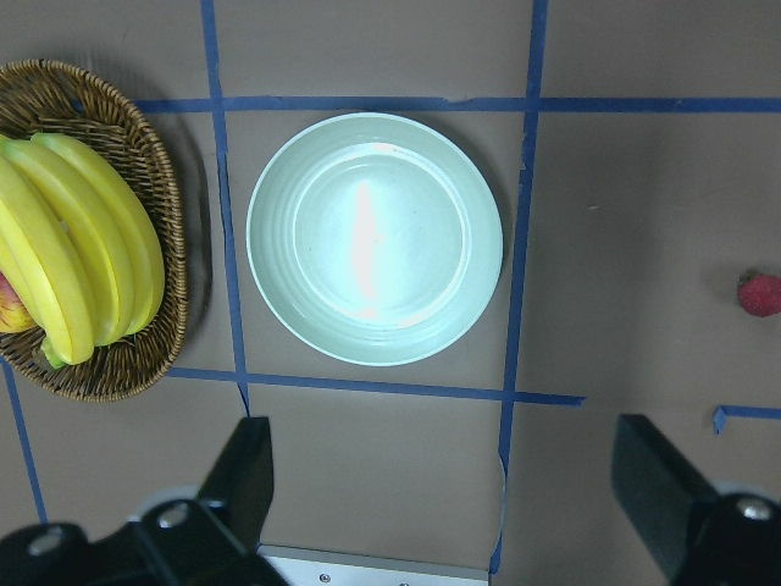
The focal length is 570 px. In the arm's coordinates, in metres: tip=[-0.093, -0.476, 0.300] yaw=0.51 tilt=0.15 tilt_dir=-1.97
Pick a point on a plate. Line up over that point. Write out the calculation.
Plate: at (375, 228)
Where the gripper would land: (469, 230)
Offset right in the picture: about -0.073 m
Offset up in the picture: about 0.000 m
Picture right, in the arm's axes = (cos(yaw), sin(yaw)) = (cos(0.51), sin(0.51)) = (0.873, 0.488)
Picture up, in the arm's axes = (-sin(yaw), cos(yaw)) = (-0.488, 0.873)
Move = offset right * picture right + offset up * picture up = -0.073 * (0.873, 0.488) + 0.000 * (-0.488, 0.873) = (-0.064, -0.036) m
Goal = tip + move = (-0.093, -0.476) + (-0.064, -0.036) = (-0.157, -0.512) m
Length of the move = sqrt((-0.064)^2 + (-0.036)^2) = 0.073 m
Lined up already (within 0.02 m)? 0.073 >= 0.02, so no
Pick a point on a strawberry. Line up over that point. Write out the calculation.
Strawberry: at (758, 287)
Where the gripper would land: (469, 230)
Offset right in the picture: about 0.206 m
Offset up in the picture: about -0.037 m
Picture right, in the arm's axes = (cos(yaw), sin(yaw)) = (cos(0.51), sin(0.51)) = (0.873, 0.488)
Picture up, in the arm's axes = (-sin(yaw), cos(yaw)) = (-0.488, 0.873)
Move = offset right * picture right + offset up * picture up = 0.206 * (0.873, 0.488) + (-0.037) * (-0.488, 0.873) = (0.198, 0.068) m
Goal = tip + move = (-0.093, -0.476) + (0.198, 0.068) = (0.105, -0.408) m
Length of the move = sqrt(0.198^2 + 0.068^2) = 0.209 m
Lined up already (within 0.02 m)? 0.209 >= 0.02, so no
